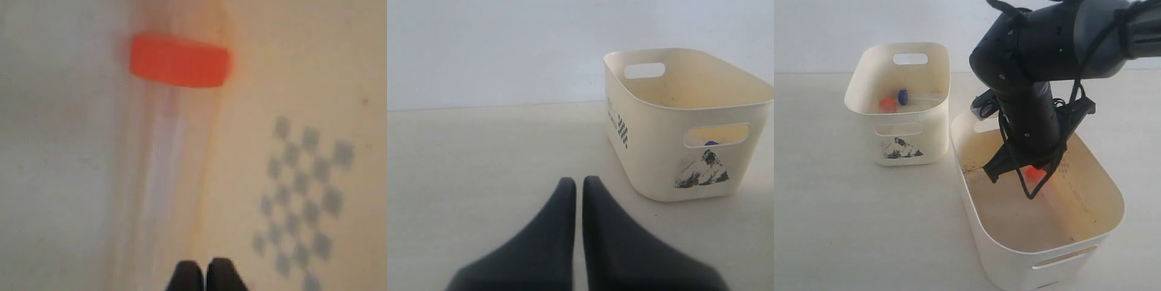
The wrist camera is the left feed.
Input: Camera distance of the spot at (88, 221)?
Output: 190 mm
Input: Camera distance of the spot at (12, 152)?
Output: 176 mm
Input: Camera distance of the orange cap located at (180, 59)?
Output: 170 mm
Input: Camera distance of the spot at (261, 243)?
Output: 164 mm
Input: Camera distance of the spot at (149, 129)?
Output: 191 mm
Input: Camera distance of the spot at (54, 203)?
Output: 185 mm
